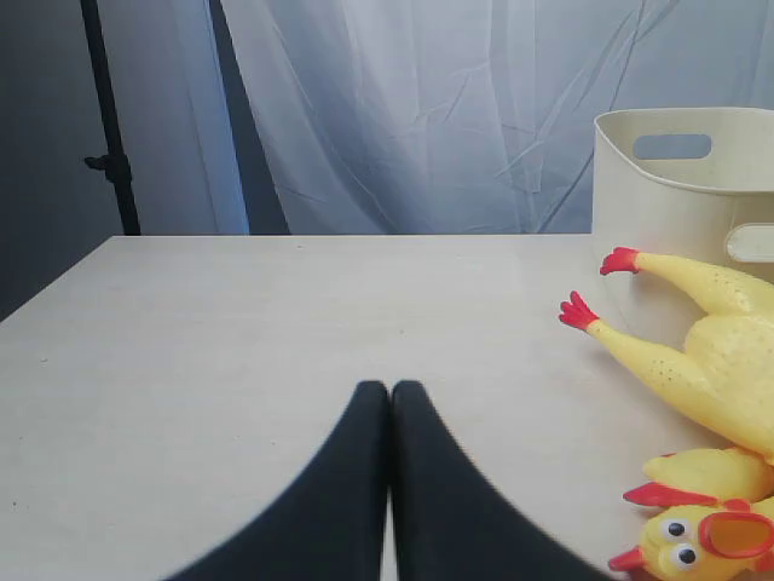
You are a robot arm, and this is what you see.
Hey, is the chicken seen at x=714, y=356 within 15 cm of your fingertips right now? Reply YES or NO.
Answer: NO
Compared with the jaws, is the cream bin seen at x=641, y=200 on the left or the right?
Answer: right
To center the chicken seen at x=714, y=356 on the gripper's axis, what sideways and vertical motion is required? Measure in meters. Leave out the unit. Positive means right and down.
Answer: [0.181, 0.095]
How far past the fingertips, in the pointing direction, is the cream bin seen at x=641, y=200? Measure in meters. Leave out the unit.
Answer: 0.322
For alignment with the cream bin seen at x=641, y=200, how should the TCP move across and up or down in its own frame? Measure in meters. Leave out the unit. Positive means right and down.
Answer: [0.183, 0.038]
